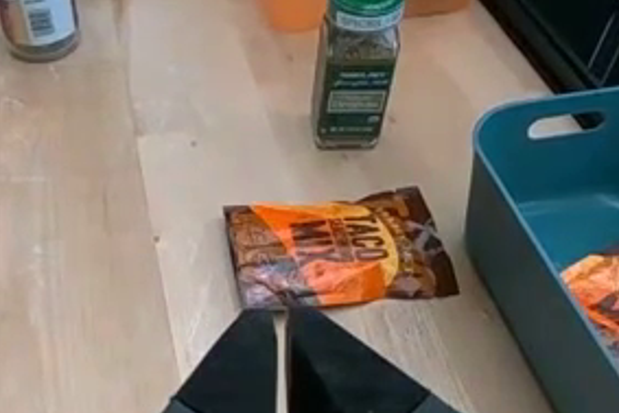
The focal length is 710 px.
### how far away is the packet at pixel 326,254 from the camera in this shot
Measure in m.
0.396 m.

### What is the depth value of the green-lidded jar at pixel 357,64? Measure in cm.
42.0 cm.

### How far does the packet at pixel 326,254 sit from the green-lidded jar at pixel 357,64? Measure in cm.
11.7 cm.

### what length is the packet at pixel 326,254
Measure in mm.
123 mm.

